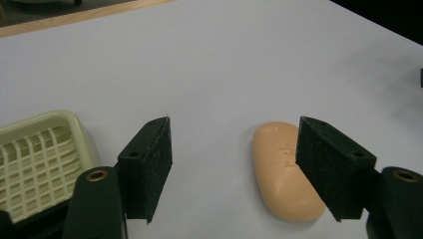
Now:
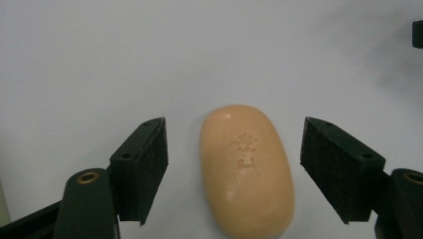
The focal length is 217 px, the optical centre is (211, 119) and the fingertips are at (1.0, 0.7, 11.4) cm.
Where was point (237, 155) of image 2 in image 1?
[284, 157]
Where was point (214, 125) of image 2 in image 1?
[265, 135]
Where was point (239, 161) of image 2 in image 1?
[286, 162]
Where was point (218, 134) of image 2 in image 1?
[269, 142]
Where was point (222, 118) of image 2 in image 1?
[271, 130]
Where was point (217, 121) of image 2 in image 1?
[267, 132]
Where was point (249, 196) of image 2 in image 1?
[295, 187]
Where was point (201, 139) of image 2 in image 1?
[253, 145]
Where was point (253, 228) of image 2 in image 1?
[297, 211]
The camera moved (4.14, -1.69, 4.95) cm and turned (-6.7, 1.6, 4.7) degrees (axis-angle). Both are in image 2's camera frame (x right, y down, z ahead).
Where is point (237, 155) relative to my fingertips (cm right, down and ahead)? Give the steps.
Same point in image 1: (284, 157)
Lens distortion: small
Corrected for the turn = (284, 157) rotated by (6.7, -1.6, -4.7) degrees = (278, 125)
Parallax in x = 278 - 237 = 41 px
Pixels from centre = 278 - 211 = 67 px
Depth = (focal length * move right - pixels from centre * move ahead) / parallax = (217 * 4.14 - 67 * 4.95) / 41 = (898.38 - 331.65) / 41 = 566.73 / 41 = 13.8 cm
Right of the camera = (x - centre x) * depth / focal length = (237 - 211) * 13.8 / 217 = 1.7 cm
Down from the camera = (y - centre y) * depth / focal length = (155 - 119) * 13.8 / 217 = 2.3 cm
Offset = (right, down, depth) - fingertips = (1.7, 2.3, 13.8) - (1.0, 0.7, 11.4) = (0.7, 1.6, 2.4) cm
Between the fingers? no
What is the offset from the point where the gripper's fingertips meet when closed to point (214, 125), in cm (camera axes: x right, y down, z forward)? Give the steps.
Same point in image 1: (265, 135)
Lens distortion: small
Corrected for the turn = (265, 135) rotated by (6.7, -1.6, -4.7) degrees = (259, 105)
Parallax in x = 259 - 214 = 45 px
Pixels from centre = 259 - 211 = 48 px
Depth = (focal length * move right - pixels from centre * move ahead) / parallax = (217 * 4.14 - 48 * 4.95) / 45 = (898.38 - 237.6) / 45 = 660.78 / 45 = 14.7 cm
Right of the camera = (x - centre x) * depth / focal length = (214 - 211) * 14.7 / 217 = 0.2 cm
Down from the camera = (y - centre y) * depth / focal length = (125 - 119) * 14.7 / 217 = 0.4 cm
Offset = (right, down, depth) - fingertips = (0.2, 0.4, 14.7) - (1.0, 0.7, 11.4) = (-0.8, -0.3, 3.3) cm
Between the fingers? no
